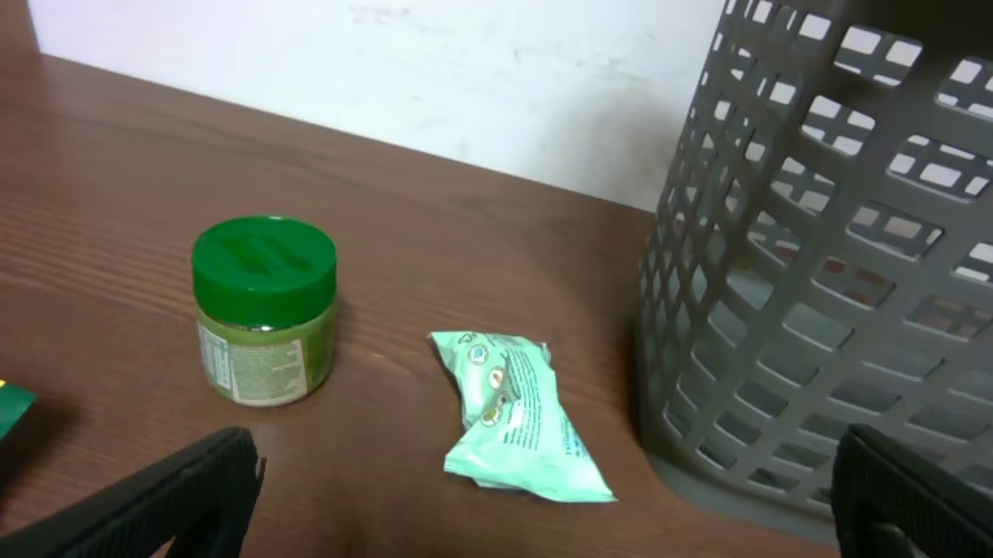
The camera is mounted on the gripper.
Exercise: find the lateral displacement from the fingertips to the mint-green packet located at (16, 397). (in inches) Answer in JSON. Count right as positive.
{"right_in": -7.5}
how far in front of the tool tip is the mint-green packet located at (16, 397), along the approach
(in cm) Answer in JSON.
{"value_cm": 8.5}
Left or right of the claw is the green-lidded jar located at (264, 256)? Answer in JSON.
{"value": "left"}
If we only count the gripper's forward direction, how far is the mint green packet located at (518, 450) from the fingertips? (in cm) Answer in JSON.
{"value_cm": 10.9}
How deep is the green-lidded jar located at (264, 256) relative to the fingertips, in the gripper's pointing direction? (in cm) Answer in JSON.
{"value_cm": 15.2}
